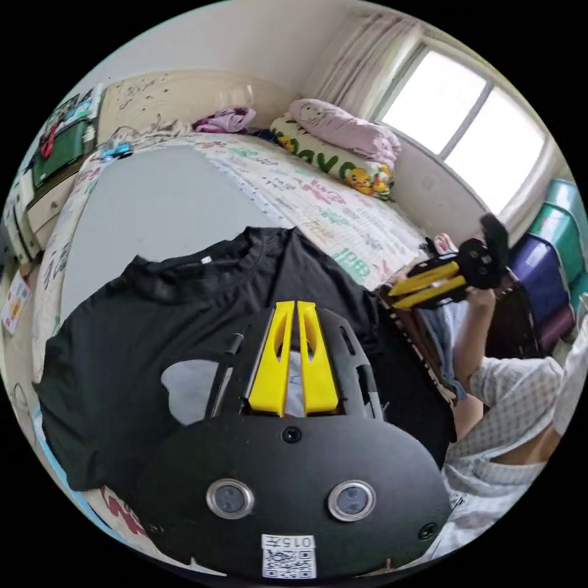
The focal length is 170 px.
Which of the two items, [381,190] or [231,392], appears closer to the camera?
[231,392]

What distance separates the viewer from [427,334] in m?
0.29

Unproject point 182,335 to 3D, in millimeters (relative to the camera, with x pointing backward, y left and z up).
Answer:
(-170, 133, -42)

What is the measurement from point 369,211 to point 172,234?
754mm

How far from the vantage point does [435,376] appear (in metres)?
0.27

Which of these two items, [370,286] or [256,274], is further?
[370,286]

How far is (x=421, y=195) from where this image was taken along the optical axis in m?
0.99

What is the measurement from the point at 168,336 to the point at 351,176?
105.8 cm

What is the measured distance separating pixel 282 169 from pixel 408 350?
0.77 meters

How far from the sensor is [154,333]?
156 mm

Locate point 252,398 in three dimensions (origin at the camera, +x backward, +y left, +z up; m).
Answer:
(-0.061, 0.018, -0.040)

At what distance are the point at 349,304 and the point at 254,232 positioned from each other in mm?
213

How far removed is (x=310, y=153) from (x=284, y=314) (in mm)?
1174

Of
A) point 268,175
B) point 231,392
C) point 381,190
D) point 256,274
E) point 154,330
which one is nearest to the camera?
point 231,392

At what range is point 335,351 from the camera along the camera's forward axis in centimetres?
8.1

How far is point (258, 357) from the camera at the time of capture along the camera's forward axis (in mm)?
78

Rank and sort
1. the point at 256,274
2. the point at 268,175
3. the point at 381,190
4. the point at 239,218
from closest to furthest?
1. the point at 256,274
2. the point at 239,218
3. the point at 268,175
4. the point at 381,190

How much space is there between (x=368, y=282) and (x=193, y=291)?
1.169 feet

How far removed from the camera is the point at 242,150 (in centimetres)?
65.6

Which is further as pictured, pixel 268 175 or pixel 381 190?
pixel 381 190

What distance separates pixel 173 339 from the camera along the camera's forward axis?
0.538 feet

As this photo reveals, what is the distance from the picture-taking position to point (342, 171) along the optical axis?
79.5 cm

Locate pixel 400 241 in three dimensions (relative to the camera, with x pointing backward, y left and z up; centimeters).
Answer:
(-63.7, -44.2, 24.6)
